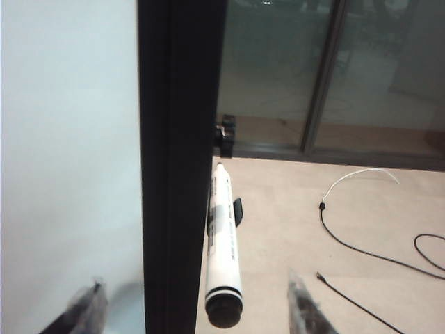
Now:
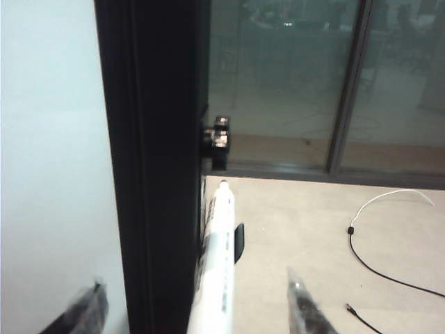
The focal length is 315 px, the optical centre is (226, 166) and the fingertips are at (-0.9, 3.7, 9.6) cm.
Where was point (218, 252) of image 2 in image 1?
[224, 219]
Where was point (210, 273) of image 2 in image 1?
[220, 234]
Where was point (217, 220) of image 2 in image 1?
[219, 195]
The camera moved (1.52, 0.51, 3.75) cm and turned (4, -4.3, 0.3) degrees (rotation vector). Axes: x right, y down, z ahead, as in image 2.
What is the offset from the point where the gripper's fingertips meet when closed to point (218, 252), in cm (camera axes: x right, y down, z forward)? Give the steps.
Same point in image 1: (224, 219)
Lens distortion: small
Corrected for the turn = (224, 219) rotated by (-4, 4.3, -0.3) degrees = (248, 242)
Shift in x = 248 − 218 = 30 px
Pixels from centre = 248 − 226 = 22 px
Depth = (focal length × move right − pixels from centre × move ahead) / shift = (315 × 1.52 − 22 × 3.75) / 30 = (478.8 − 82.5) / 30 = 396.3 / 30 = 13.2 cm
Right of the camera = (x − centre x) × depth / focal length = (218 − 226) × 13.2 / 315 = -0.3 cm
Down from the camera = (y − centre y) × depth / focal length = (252 − 166) × 13.2 / 315 = 3.6 cm
From the fingertips = (right, down, depth) − fingertips = (-0.3, 3.6, 13.2) − (-0.9, 3.7, 9.6) = (0.6, -0.1, 3.6) cm
If I closed now, would that point be between the fingertips? no
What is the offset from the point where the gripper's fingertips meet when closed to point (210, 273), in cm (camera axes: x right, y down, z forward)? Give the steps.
Same point in image 1: (220, 234)
Lens distortion: small
Corrected for the turn = (220, 234) rotated by (-4, 4.3, -0.3) degrees = (244, 258)
Shift in x = 244 − 210 = 34 px
Pixels from centre = 244 − 226 = 18 px
Depth = (focal length × move right − pixels from centre × move ahead) / shift = (315 × 1.52 − 18 × 3.75) / 34 = (478.8 − 67.5) / 34 = 411.3 / 34 = 12.1 cm
Right of the camera = (x − centre x) × depth / focal length = (210 − 226) × 12.1 / 315 = -0.6 cm
Down from the camera = (y − centre y) × depth / focal length = (273 − 166) × 12.1 / 315 = 4.1 cm
From the fingertips = (right, down, depth) − fingertips = (-0.6, 4.1, 12.1) − (-0.9, 3.7, 9.6) = (0.3, 0.4, 2.5) cm
If I closed now, would that point be between the fingertips? no
